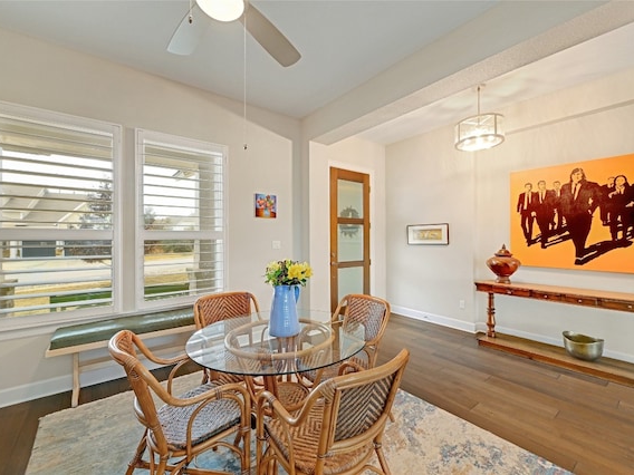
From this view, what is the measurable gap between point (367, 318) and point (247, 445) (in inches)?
45.5

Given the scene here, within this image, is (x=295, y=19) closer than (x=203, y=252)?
Yes

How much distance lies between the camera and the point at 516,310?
3.70 meters

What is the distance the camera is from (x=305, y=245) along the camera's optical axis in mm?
4040

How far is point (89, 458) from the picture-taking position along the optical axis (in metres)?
1.79

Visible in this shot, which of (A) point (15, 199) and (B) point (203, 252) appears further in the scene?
(B) point (203, 252)

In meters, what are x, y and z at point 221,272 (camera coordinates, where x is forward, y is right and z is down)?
(3.47, -1.14, 0.42)

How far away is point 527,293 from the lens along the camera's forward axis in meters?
3.25

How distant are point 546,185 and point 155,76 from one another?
15.2 ft

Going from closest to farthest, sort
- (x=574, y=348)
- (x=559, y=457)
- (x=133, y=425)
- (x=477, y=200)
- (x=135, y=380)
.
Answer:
1. (x=135, y=380)
2. (x=559, y=457)
3. (x=133, y=425)
4. (x=574, y=348)
5. (x=477, y=200)

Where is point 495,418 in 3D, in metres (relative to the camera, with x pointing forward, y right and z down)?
(2.12, 1.34, 1.36)

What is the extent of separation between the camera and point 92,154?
272cm

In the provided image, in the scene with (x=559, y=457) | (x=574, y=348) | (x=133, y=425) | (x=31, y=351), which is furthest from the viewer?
(x=574, y=348)

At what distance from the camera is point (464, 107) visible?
362 cm

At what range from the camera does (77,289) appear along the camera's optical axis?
2.66 meters

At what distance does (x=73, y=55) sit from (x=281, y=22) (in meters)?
1.97

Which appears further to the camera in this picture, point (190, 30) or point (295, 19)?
point (295, 19)

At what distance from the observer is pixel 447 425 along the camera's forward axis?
6.70 ft

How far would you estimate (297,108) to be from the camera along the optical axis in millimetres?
3790

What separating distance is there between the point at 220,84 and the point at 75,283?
2.45 m

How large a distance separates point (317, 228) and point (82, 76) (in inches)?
115

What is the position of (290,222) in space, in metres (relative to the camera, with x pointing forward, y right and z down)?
(4.11, -0.37, -0.22)

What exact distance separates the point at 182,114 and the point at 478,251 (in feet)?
13.8
